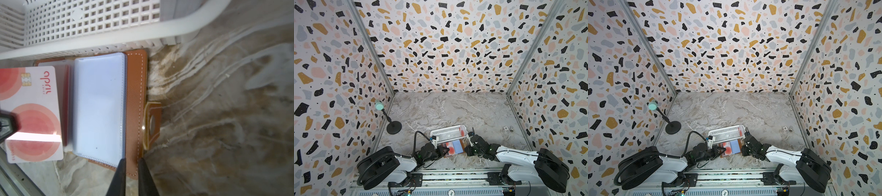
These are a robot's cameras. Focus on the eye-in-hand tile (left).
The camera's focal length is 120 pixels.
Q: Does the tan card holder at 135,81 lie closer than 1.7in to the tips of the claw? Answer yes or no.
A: no
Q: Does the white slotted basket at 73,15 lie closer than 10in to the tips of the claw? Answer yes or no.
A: yes
